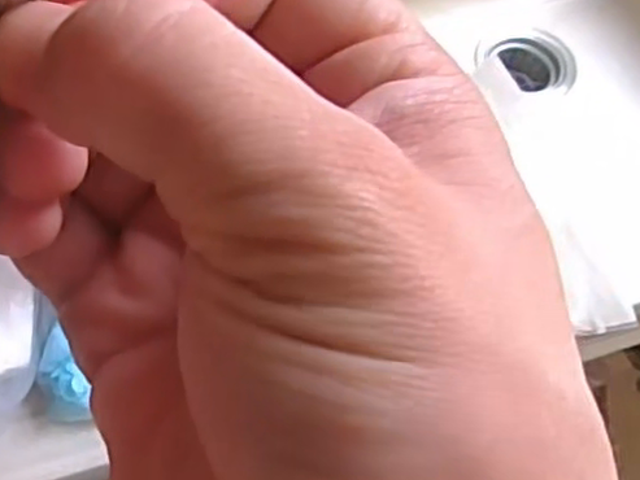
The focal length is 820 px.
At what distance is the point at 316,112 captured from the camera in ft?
0.32

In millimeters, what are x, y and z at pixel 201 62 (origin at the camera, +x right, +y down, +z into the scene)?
(-14, -20, 93)

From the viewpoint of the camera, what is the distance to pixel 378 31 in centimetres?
13.5

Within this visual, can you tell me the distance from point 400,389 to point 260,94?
36 millimetres

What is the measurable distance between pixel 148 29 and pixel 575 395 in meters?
0.07

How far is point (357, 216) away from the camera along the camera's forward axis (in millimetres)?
93

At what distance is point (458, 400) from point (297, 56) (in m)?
0.07

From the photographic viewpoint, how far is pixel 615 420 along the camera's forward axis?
4.723 feet

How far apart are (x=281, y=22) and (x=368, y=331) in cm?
6.4

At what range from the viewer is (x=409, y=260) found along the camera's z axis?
94 millimetres

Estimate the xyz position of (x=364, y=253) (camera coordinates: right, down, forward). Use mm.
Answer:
(4, 1, 92)

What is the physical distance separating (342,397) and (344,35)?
6.5cm

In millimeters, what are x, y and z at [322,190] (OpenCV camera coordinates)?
(0, -6, 92)

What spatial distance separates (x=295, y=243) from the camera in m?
0.09

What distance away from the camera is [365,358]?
9.3cm

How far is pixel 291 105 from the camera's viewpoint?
0.314 feet

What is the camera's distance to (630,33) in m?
1.06
